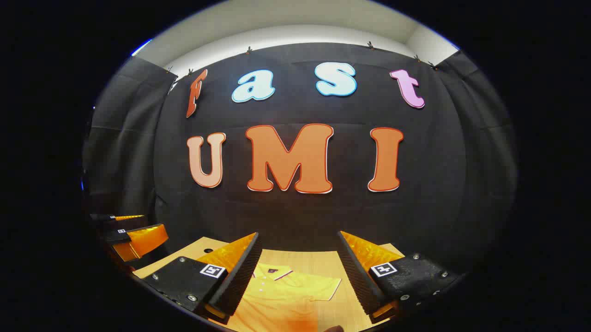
the spot at pixel (x=331, y=224) depth estimate = 0.60 m.
distance camera to the spot at pixel (x=357, y=84) = 0.55 m.
deeper object, the spot at pixel (x=259, y=269) vs the spot at pixel (x=202, y=251) = The spot at pixel (x=202, y=251).
